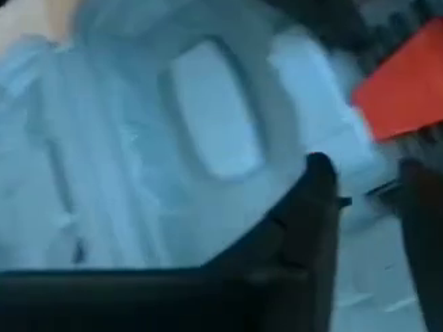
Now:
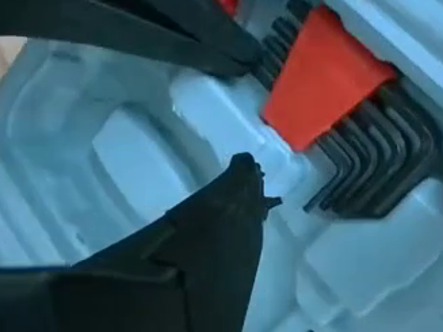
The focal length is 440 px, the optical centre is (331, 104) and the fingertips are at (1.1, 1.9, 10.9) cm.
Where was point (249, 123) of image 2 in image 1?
[340, 100]
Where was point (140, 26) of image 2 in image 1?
out of view
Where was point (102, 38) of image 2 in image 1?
out of view
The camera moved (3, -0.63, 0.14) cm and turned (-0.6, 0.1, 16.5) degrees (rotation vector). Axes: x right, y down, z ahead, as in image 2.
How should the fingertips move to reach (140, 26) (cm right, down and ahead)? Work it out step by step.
In image 1: out of view, so can't triangulate
Estimated depth ≈ 13.6 cm
Right of the camera = (x - centre x) · depth / focal length = (140 - 331) · 13.6 / 440 = -5.9 cm
Down from the camera = (y - centre y) · depth / focal length = (26 - 104) · 13.6 / 440 = -2.4 cm
Offset = (right, down, depth) - fingertips = (-5.9, -2.4, 13.6) - (1.1, 1.9, 10.9) = (-7.0, -4.3, 2.7) cm
If I closed now, would that point be between the fingertips? no
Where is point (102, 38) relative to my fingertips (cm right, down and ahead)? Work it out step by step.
In image 1: out of view, so can't triangulate
Estimated depth ≈ 13.4 cm
Right of the camera = (x - centre x) · depth / focal length = (102 - 331) · 13.4 / 440 = -7.0 cm
Down from the camera = (y - centre y) · depth / focal length = (38 - 104) · 13.4 / 440 = -2.0 cm
Offset = (right, down, depth) - fingertips = (-7.0, -2.0, 13.4) - (1.1, 1.9, 10.9) = (-8.1, -3.9, 2.5) cm
If I closed now, would that point be between the fingertips? no
